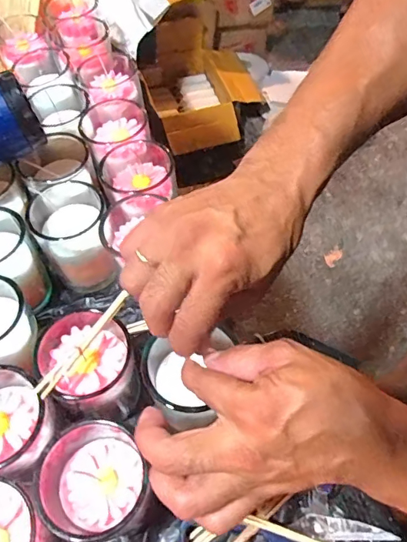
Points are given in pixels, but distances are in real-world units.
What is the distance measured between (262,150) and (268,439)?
7.26 inches

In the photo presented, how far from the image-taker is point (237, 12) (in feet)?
5.47

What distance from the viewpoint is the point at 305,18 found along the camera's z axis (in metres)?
2.16

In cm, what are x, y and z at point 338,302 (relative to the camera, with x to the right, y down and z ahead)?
(38.6, 9.4, 127.8)

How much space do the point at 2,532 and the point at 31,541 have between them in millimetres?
21

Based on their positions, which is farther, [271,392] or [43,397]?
[43,397]

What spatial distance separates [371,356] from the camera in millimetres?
1182

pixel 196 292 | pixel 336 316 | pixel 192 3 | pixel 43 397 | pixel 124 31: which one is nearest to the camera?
pixel 196 292

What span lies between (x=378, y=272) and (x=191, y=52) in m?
1.03

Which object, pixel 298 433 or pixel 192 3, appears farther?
pixel 192 3

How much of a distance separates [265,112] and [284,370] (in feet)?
5.10

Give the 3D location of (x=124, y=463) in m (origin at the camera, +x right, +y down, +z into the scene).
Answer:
(-0.056, 0.137, 0.311)

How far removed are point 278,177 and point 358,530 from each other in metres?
0.27

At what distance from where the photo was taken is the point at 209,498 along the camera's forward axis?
0.24m

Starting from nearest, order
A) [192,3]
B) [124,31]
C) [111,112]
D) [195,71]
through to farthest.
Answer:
1. [111,112]
2. [124,31]
3. [192,3]
4. [195,71]

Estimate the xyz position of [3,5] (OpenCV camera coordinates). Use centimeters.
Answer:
(-26.4, -34.9, 61.0)

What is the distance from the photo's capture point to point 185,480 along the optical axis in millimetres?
246

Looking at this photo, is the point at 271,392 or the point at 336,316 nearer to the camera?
the point at 271,392

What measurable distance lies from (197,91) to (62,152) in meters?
1.32

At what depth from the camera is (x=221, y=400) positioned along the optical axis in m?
0.26

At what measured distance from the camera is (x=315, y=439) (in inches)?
9.47

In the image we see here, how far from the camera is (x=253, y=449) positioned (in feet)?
0.78

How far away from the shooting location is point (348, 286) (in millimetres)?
1302
